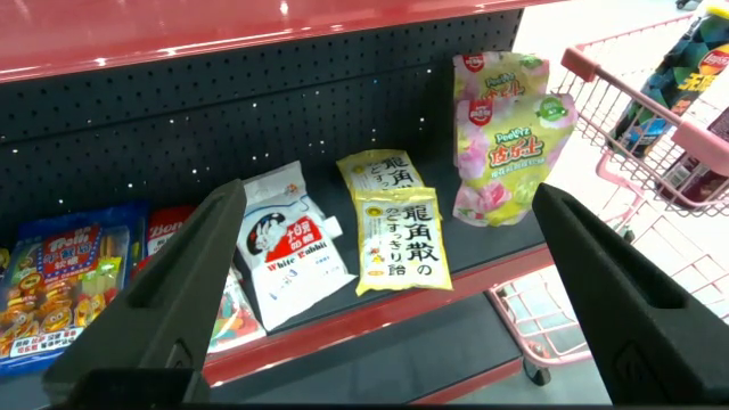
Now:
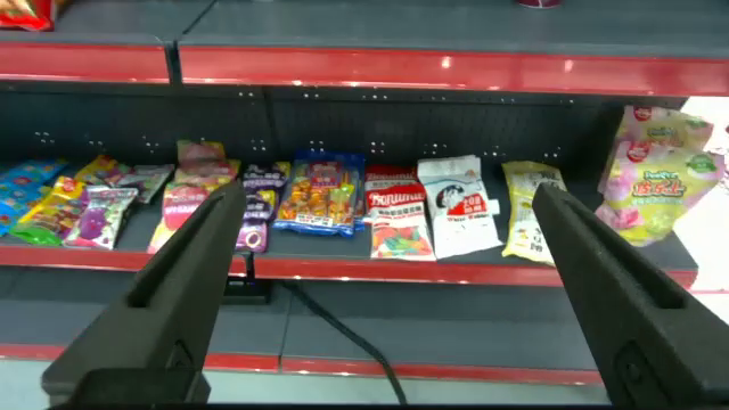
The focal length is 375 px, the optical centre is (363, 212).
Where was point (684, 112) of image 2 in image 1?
[516, 50]
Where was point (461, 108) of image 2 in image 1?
[252, 104]
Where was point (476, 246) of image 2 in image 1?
[319, 294]
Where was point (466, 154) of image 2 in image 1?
[288, 162]
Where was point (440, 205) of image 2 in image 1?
[254, 250]
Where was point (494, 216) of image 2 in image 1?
[335, 241]
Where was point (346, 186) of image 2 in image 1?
[110, 261]
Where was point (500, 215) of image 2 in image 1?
[344, 237]
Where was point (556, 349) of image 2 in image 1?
[464, 352]
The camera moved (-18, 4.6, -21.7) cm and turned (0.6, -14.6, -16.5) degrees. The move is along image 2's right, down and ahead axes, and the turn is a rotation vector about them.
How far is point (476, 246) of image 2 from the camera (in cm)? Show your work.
In image 1: (319, 294)
Lens distortion: small
With the camera's turn undone = (319, 294) rotated by (-0.6, 14.6, 16.5) degrees = (392, 296)
Disparity in x = 392 - 476 = -84 px
Pixels from centre = 392 - 363 = 29 px
Depth = (focal length * move right - pixels from centre * move ahead) / disparity = (375 * (-18) - 29 * (-21.7)) / (-84) = (-6750 - (-629.3)) / (-84) = -6120.7 / (-84) = 72.9 cm
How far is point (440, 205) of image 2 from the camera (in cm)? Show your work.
In image 1: (254, 250)
Lens distortion: small
With the camera's turn undone = (254, 250) rotated by (-0.6, 14.6, 16.5) degrees = (345, 234)
Disparity in x = 345 - 440 = -95 px
Pixels from centre = 345 - 363 = -18 px
Depth = (focal length * move right - pixels from centre * move ahead) / disparity = (375 * (-18) - (-18) * (-21.7)) / (-95) = (-6750 - 390.6) / (-95) = -7140.6 / (-95) = 75.2 cm
